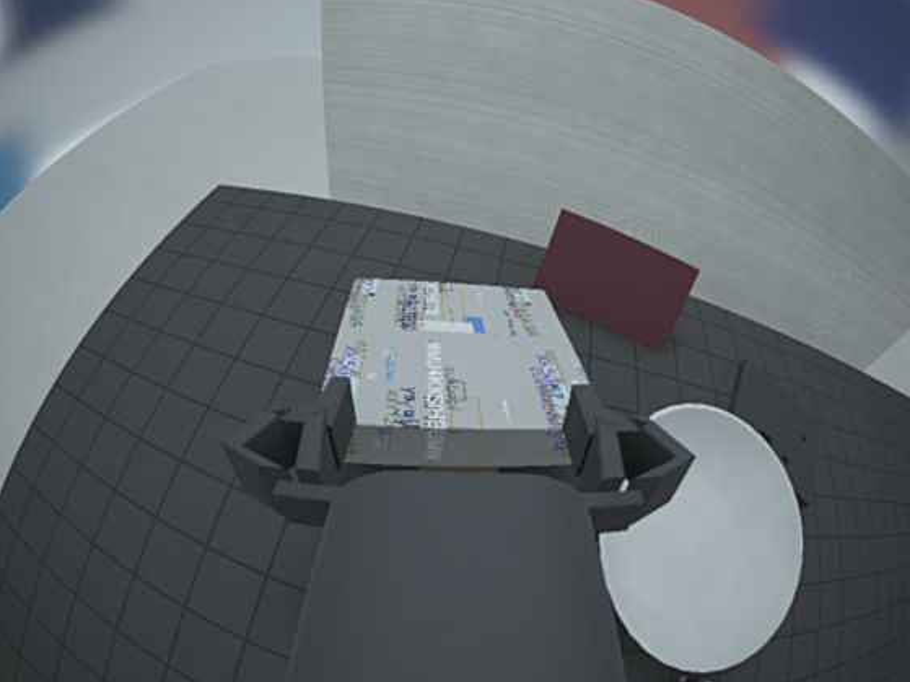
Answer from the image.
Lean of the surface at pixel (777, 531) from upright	37°
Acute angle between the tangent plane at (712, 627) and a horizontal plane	42°
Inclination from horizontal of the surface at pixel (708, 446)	47°
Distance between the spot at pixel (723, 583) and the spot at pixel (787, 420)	7.1 in
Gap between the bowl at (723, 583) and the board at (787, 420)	1.1 in
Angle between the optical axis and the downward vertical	37°
